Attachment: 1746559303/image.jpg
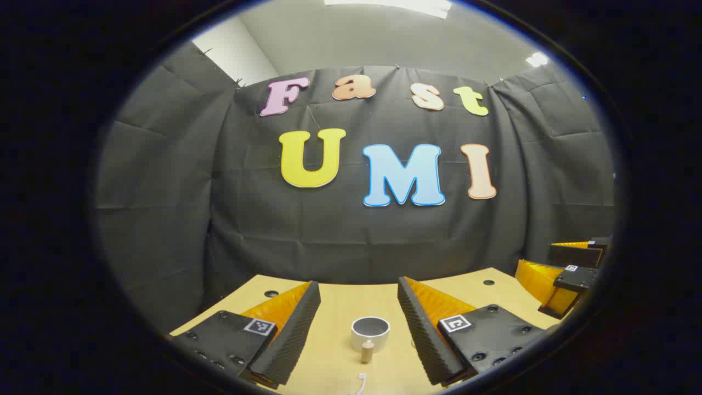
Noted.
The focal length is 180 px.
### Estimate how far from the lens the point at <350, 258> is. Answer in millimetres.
699 mm

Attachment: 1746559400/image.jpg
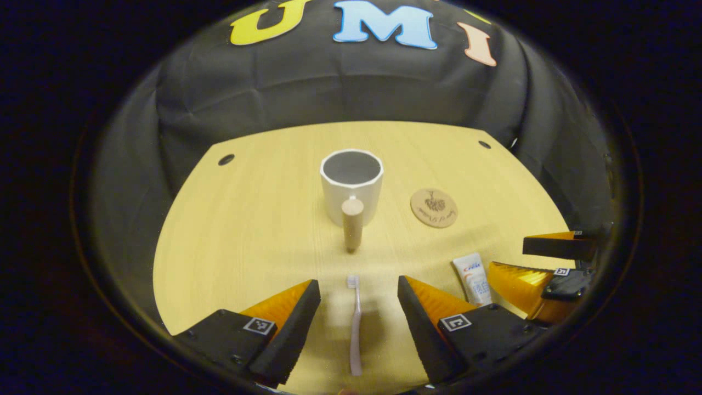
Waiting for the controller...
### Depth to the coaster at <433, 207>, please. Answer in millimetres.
307 mm

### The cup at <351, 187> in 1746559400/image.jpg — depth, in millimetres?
206 mm

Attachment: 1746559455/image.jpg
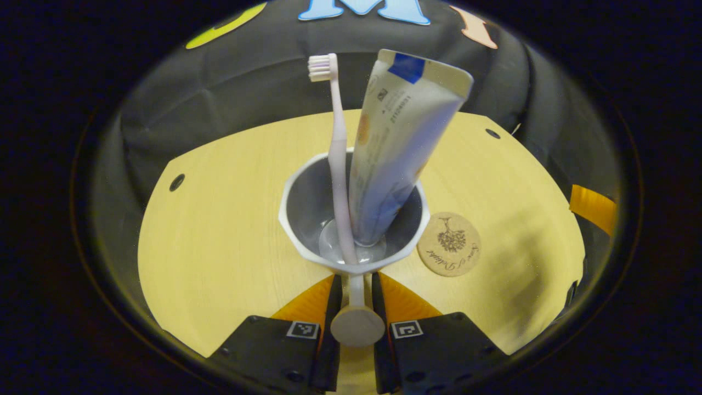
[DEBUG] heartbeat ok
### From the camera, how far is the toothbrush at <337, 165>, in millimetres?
98 mm

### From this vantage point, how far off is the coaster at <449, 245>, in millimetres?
169 mm

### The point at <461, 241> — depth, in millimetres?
169 mm

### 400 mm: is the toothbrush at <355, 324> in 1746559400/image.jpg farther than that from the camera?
no

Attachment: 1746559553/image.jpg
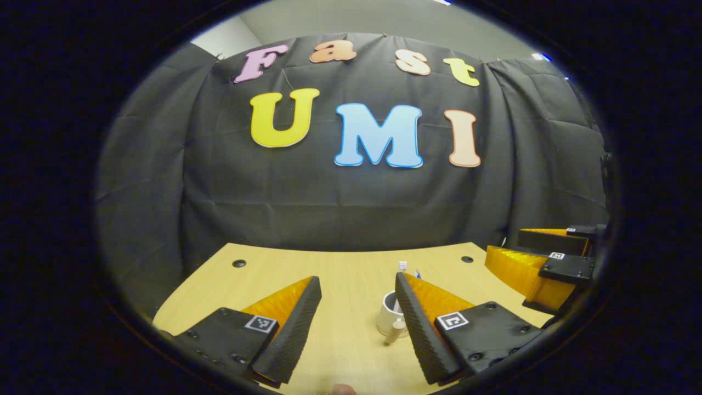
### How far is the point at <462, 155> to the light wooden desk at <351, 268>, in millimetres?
678 mm

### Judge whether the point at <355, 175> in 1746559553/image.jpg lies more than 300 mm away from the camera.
yes

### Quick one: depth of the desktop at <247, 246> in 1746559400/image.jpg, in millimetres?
247 mm

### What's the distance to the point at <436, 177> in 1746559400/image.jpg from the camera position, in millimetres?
372 mm

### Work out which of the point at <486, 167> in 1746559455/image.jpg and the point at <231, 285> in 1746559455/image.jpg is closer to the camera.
the point at <231, 285> in 1746559455/image.jpg

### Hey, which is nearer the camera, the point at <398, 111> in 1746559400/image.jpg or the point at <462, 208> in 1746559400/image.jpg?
the point at <462, 208> in 1746559400/image.jpg

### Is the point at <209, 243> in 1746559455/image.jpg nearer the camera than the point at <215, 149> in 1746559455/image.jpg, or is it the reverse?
the point at <209, 243> in 1746559455/image.jpg

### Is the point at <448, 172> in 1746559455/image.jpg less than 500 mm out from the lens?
yes

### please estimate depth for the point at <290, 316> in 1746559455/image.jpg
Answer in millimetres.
69 mm

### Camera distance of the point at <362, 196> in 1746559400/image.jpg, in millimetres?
220 mm

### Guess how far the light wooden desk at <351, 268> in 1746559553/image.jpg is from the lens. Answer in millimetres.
547 mm

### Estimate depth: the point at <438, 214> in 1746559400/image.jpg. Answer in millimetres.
296 mm

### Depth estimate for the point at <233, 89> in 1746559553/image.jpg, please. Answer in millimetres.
528 mm

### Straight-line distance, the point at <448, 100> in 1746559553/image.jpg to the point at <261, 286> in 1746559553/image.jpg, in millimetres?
1065 mm

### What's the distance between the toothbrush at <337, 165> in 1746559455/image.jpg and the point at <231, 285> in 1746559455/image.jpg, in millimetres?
191 mm

